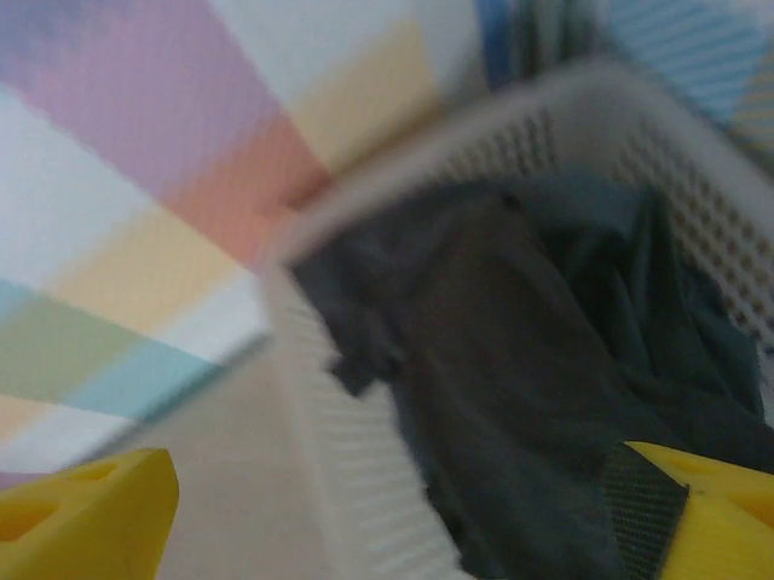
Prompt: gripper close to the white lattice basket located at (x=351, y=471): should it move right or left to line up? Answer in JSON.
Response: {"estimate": "left"}

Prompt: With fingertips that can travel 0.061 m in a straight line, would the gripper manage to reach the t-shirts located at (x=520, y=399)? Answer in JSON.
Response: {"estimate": false}

